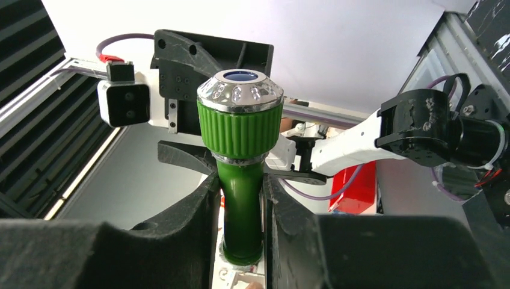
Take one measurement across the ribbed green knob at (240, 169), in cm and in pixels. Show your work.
Actual size: about 9.4 cm
Edge pixels: (240, 70), (240, 265)
Size in the image = 265 - 70 = 195 px
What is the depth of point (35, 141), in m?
2.22
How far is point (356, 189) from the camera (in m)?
0.63
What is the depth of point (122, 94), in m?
0.25
